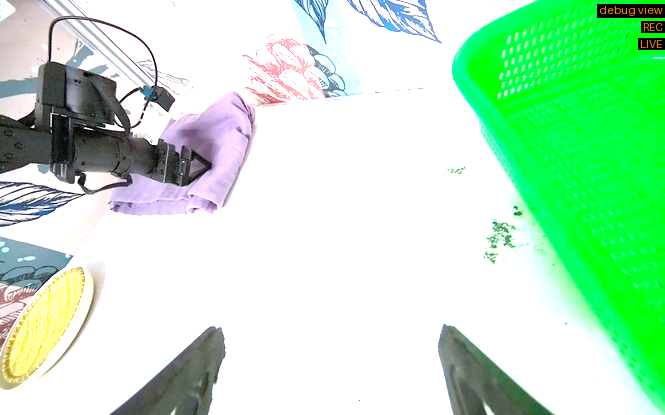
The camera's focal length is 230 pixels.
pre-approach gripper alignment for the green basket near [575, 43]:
Right: 0.27 m, up: 0.12 m
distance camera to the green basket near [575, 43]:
0.26 m
